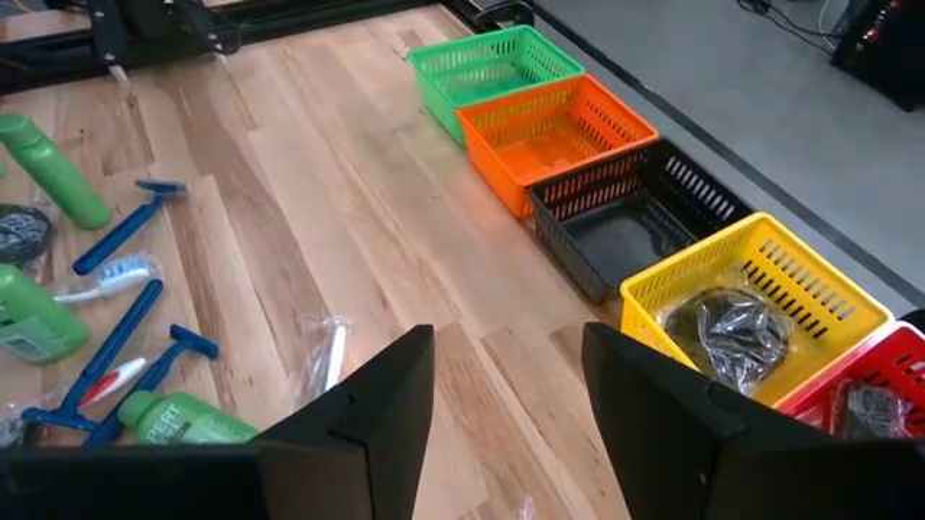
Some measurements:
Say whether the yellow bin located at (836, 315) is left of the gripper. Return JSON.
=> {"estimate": false}
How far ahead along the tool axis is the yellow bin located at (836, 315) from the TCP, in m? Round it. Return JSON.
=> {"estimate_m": 0.21}
